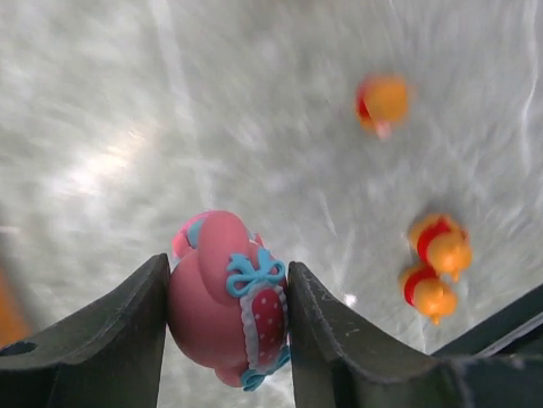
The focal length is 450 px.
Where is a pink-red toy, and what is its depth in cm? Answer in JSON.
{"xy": [226, 298], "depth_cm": 12.9}
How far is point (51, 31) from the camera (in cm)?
27.7
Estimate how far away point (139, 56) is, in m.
0.281
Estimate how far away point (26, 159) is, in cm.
29.3
